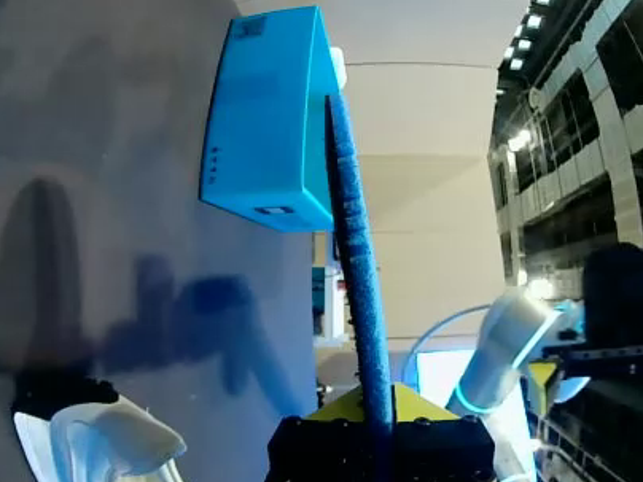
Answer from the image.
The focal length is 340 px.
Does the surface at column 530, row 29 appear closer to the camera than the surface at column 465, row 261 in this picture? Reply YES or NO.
NO
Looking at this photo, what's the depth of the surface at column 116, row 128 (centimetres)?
Around 25.7 centimeters
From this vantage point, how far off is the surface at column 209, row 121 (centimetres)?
Around 42.6 centimeters
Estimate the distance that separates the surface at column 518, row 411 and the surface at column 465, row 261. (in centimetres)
Around 119.4 centimeters
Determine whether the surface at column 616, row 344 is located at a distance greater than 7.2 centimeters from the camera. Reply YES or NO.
YES
